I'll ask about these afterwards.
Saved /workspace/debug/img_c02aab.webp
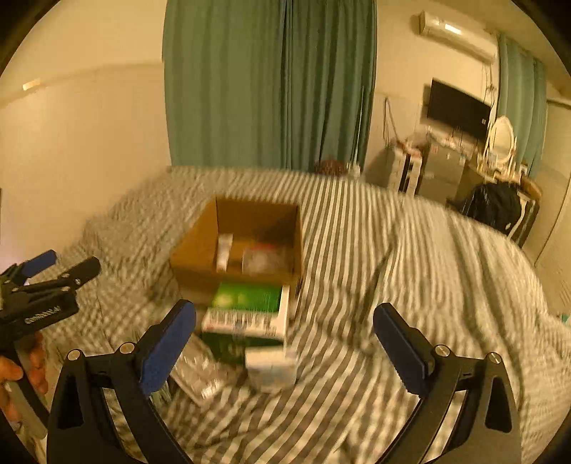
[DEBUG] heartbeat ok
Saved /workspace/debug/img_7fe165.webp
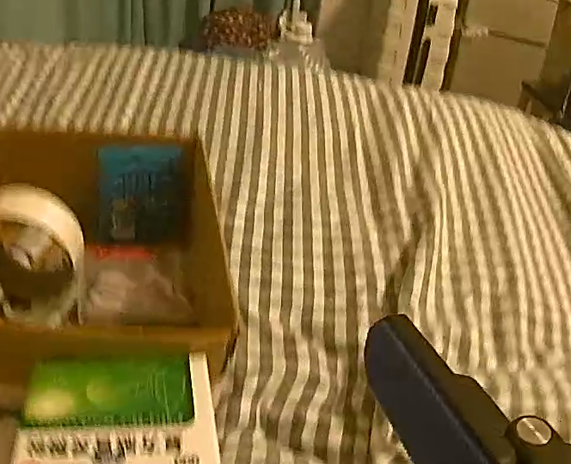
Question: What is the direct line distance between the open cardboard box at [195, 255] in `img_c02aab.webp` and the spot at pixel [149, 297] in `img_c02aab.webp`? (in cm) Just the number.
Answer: 12.9

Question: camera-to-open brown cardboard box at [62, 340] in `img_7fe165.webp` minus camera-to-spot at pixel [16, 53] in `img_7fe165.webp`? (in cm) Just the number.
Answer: -44.8

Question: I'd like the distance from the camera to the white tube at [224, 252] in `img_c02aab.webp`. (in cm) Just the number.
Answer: 44.1

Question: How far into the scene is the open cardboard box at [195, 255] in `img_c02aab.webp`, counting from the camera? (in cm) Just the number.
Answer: 36.1

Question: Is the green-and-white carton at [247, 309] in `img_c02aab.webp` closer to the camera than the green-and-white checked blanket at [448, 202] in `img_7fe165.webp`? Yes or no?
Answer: yes

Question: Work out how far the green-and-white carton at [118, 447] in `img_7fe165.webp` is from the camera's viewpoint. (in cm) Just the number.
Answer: 21.3

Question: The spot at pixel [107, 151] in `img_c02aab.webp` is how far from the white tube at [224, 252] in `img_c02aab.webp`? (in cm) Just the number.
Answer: 56.2

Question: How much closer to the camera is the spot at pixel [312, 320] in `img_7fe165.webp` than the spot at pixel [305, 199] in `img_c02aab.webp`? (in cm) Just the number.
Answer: 19.3

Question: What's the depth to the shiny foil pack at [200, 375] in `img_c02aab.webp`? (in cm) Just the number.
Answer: 22.6

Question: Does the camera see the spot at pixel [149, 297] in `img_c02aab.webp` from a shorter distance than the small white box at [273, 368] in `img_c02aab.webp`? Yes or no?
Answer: no

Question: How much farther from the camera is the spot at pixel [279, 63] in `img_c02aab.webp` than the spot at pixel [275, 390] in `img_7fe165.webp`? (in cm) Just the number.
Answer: 136.7

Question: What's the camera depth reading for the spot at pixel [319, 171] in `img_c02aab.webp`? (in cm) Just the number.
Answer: 225.5

